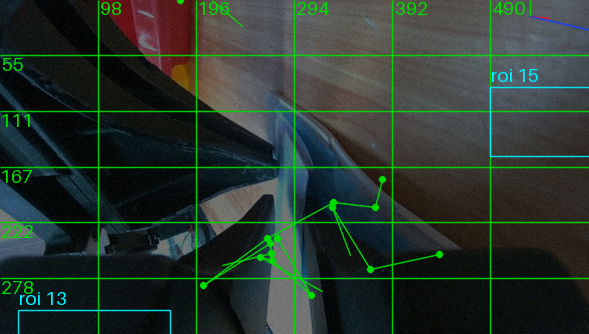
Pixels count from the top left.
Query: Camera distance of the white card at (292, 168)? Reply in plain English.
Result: The white card at (292, 168) sits about 14.6 centimetres away.
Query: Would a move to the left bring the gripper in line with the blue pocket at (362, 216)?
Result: No
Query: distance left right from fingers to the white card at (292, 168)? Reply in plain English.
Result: Something like 0.6 centimetres right.
